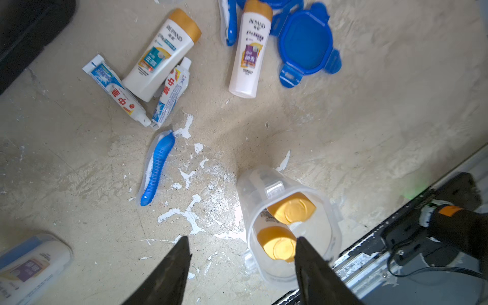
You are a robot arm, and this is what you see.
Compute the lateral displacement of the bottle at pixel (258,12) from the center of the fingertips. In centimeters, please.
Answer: Estimate: 2.1 centimeters right.
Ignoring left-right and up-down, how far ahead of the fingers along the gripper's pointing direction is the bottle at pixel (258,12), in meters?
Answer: Close to 0.223 meters.
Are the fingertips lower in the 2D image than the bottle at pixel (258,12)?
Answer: Yes.
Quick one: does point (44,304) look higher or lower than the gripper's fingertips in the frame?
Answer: In the frame, point (44,304) appears lower than the gripper's fingertips.
